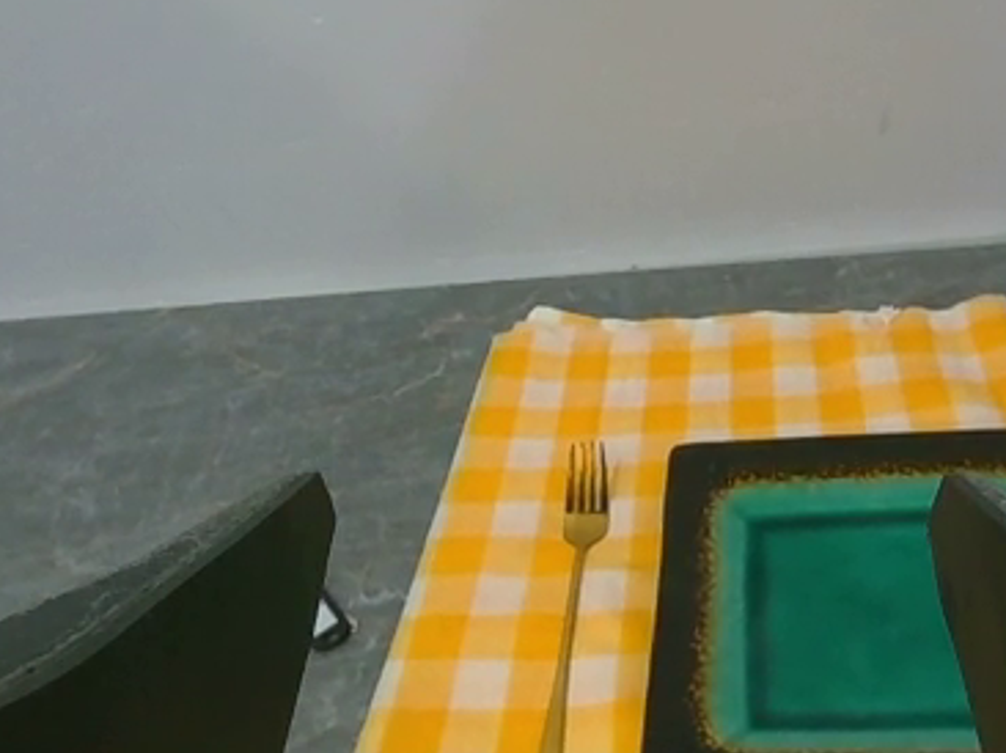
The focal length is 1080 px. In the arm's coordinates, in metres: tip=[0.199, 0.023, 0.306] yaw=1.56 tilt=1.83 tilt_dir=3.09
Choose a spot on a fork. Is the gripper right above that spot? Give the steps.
Fork: pixel (586, 468)
Spot straight below the gripper: below the picture
Offset right in the picture ≈ -0.069 m
Offset up in the picture ≈ 0.341 m
Picture right, in the arm's axes = (cos(yaw), sin(yaw)) = (cos(1.56), sin(1.56)) = (0.011, 1.000)
Picture up, in the arm's axes = (-sin(yaw), cos(yaw)) = (-1.000, 0.011)
Move = offset right × picture right + offset up × picture up = -0.069 × (0.011, 1.000) + 0.341 × (-1.000, 0.011) = (-0.342, -0.065) m
New position = tip + move = (0.199, 0.023) + (-0.342, -0.065) = (-0.143, -0.042) m
Distance to move = √((-0.342)² + (-0.065)²) = 0.348 m
Lined up (within 0.02 m)? 0.348 ≥ 0.02, so no
